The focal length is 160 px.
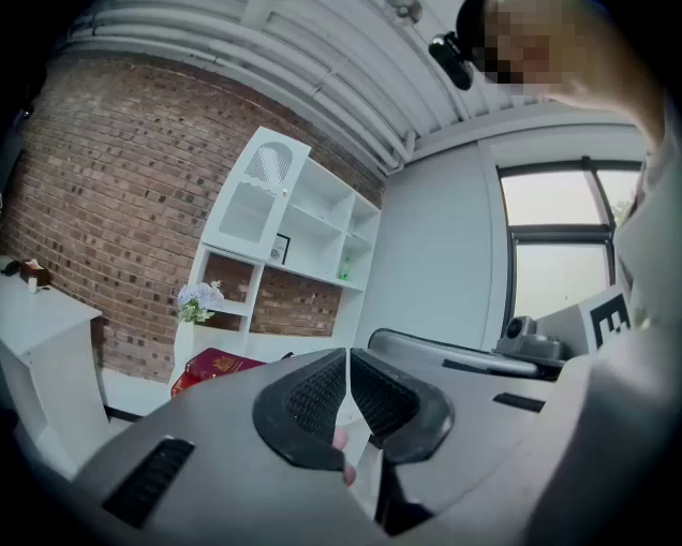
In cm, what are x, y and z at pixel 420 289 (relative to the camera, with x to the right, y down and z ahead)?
(59.0, 12.0, 112.0)

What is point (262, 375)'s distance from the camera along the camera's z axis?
0.067m

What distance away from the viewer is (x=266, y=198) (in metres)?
0.680

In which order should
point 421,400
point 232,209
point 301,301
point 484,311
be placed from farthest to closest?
point 301,301 → point 484,311 → point 232,209 → point 421,400

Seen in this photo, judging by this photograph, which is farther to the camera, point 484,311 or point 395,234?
point 395,234

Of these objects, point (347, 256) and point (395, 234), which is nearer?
point (347, 256)

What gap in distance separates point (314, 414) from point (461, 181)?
1627 mm

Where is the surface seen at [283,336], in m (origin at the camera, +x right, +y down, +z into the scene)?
(-0.391, 0.432, 1.033)

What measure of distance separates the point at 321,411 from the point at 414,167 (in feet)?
6.434

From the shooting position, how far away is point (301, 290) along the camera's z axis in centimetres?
115.0

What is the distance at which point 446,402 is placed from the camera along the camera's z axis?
44mm

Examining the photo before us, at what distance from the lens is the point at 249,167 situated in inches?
23.99

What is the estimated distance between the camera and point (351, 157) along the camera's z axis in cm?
138.2

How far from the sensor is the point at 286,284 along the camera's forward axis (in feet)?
3.545

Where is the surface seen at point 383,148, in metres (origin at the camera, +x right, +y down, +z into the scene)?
(0.372, -1.107, 1.200)

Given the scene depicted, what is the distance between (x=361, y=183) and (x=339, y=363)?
66.22 inches

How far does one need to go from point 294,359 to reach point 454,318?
1.137 m

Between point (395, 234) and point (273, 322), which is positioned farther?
point (395, 234)

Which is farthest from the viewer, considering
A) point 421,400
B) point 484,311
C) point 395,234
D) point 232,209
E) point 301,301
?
point 395,234

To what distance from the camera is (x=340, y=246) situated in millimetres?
981

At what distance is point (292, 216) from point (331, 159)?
793 mm

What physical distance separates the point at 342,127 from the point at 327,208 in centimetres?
77.4

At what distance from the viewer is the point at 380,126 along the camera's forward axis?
3.209 ft
